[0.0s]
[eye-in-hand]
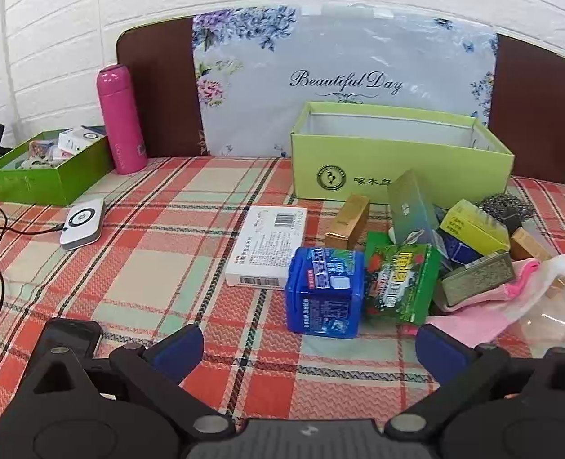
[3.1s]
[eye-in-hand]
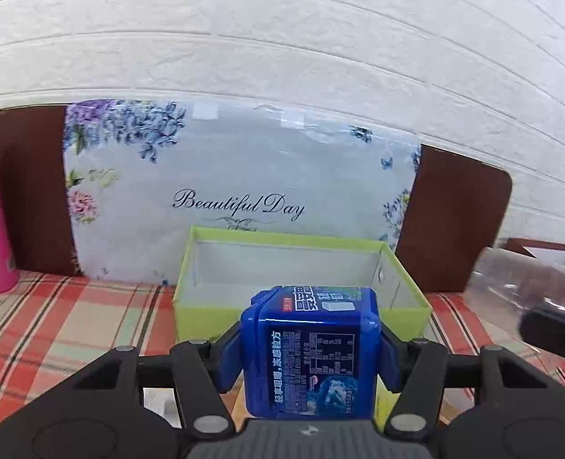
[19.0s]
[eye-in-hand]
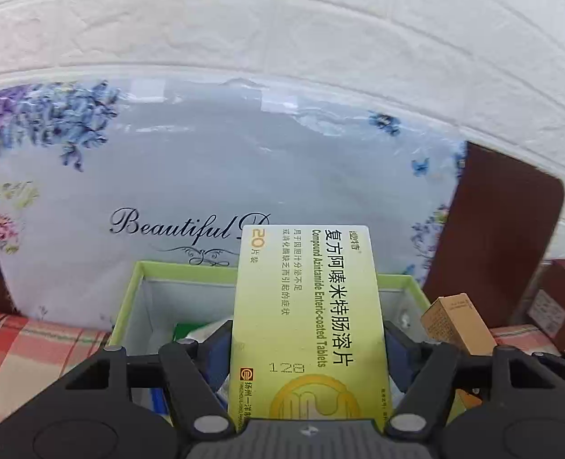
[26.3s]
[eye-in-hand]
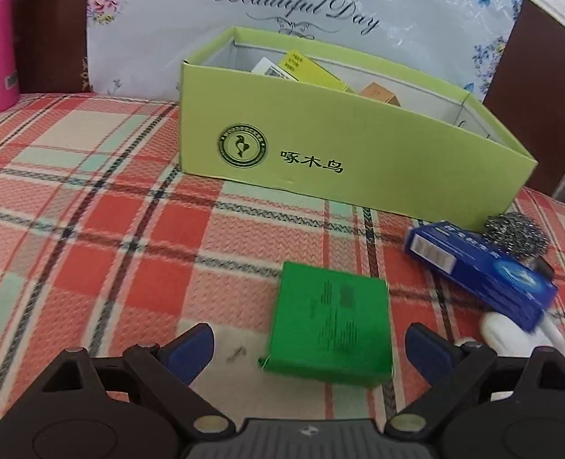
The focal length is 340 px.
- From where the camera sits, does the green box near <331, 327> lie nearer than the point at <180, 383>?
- No
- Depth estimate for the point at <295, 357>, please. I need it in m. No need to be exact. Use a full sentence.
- The estimated depth of the point at <295, 357> from the camera is 0.14 m.
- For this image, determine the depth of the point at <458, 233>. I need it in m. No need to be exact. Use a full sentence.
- Along the camera's viewing axis, the point at <458, 233> is 0.22 m out.
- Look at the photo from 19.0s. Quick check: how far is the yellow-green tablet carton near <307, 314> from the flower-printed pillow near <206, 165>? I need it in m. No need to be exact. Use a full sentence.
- The vector from the yellow-green tablet carton near <307, 314> to the flower-printed pillow near <206, 165> has a length of 0.17 m.
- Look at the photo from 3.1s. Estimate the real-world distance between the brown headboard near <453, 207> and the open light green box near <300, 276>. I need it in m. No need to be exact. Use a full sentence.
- The 3D distance between the brown headboard near <453, 207> and the open light green box near <300, 276> comes to 0.27 m.
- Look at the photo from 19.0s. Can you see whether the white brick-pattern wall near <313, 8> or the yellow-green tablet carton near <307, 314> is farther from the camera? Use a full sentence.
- From the camera's viewpoint, the farther of the white brick-pattern wall near <313, 8> and the yellow-green tablet carton near <307, 314> is the white brick-pattern wall.
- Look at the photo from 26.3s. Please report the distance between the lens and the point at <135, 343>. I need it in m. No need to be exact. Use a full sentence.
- The depth of the point at <135, 343> is 0.15 m.
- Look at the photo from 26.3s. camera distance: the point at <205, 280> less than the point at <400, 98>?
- Yes
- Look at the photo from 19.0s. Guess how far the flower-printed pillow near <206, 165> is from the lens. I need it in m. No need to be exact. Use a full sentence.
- Measured from the camera, the flower-printed pillow near <206, 165> is 0.27 m away.
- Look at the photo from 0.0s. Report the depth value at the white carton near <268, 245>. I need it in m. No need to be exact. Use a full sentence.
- The distance from the camera to the white carton near <268, 245> comes out to 0.33 m.
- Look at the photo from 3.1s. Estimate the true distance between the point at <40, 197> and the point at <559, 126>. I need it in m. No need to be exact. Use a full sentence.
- The point at <559, 126> lies at a distance from the point at <40, 197> of about 0.90 m.
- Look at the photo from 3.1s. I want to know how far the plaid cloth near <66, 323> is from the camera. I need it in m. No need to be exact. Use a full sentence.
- The scene depth at the plaid cloth near <66, 323> is 0.35 m.
